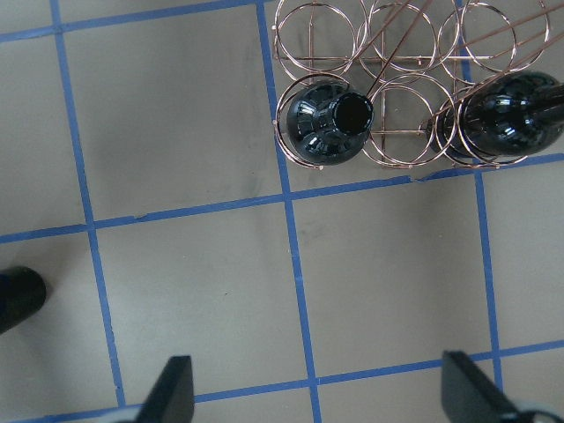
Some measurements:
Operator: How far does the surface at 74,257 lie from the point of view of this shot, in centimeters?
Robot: approximately 51.1cm
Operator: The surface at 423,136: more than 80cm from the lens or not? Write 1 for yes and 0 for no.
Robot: 0
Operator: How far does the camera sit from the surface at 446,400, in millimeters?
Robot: approximately 142mm
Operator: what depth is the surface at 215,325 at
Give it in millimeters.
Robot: approximately 520mm
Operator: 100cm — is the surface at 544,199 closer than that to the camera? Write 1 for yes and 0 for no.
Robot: 1
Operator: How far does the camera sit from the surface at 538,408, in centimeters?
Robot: approximately 53.4cm
